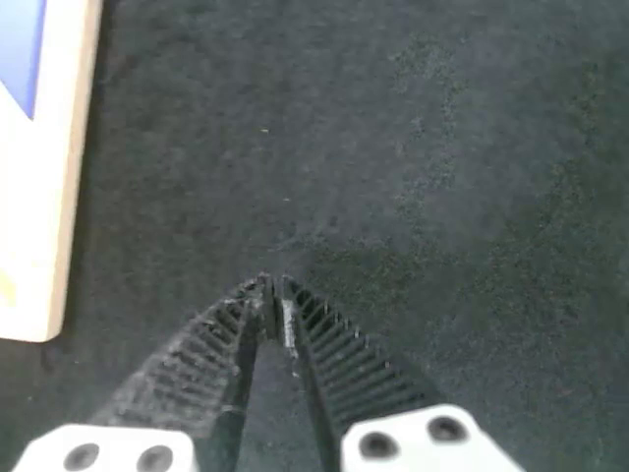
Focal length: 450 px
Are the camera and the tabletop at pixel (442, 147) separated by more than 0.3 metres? no
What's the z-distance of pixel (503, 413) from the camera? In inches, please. 5.9 inches
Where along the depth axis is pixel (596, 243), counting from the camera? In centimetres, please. 14.6 centimetres
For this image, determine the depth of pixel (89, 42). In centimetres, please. 13.3 centimetres
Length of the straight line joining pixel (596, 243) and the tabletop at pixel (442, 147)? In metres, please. 0.060 metres
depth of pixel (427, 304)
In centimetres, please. 14.6 centimetres
